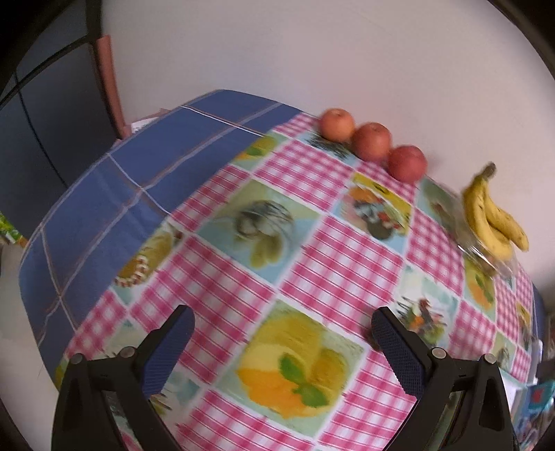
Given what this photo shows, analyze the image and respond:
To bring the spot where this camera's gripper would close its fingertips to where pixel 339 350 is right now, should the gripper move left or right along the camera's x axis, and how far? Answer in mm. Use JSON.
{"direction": "right", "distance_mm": 62}

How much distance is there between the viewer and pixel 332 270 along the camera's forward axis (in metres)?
0.243

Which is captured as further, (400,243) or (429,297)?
(400,243)

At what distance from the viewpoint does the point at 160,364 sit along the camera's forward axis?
0.066 metres

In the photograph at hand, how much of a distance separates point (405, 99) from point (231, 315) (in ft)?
1.544

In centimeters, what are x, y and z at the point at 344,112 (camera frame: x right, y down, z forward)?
(12.1, -25.3, 33.9)

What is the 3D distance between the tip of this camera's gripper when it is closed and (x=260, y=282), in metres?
0.100

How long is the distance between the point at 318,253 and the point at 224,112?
1.278ft

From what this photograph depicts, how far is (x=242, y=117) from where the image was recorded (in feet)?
1.303

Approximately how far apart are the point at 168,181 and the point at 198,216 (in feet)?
0.313

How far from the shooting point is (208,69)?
0.447 m

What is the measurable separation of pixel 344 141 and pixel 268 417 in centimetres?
44.4

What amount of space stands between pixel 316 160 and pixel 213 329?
0.293 meters

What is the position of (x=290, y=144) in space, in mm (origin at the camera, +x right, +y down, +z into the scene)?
(17, -177, 349)

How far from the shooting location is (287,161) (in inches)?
12.72

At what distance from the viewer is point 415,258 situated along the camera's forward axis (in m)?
0.258

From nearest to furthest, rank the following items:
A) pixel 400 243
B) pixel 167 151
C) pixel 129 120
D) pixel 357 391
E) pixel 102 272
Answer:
pixel 357 391
pixel 102 272
pixel 400 243
pixel 167 151
pixel 129 120

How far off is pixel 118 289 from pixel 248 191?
8.59 inches

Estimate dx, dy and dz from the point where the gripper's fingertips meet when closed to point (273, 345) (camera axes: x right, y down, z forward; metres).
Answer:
(-0.007, 0.067, 0.066)

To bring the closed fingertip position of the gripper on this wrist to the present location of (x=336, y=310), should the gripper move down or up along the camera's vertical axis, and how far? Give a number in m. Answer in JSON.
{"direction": "down", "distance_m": 0.038}

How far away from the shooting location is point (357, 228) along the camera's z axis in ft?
0.898

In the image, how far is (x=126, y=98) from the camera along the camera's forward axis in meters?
0.715

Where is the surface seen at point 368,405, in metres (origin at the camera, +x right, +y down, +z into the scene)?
(0.095, 0.175, 0.167)

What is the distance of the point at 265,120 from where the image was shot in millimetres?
394

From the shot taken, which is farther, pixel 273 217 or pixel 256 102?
pixel 256 102

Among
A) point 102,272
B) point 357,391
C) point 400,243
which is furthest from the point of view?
point 400,243
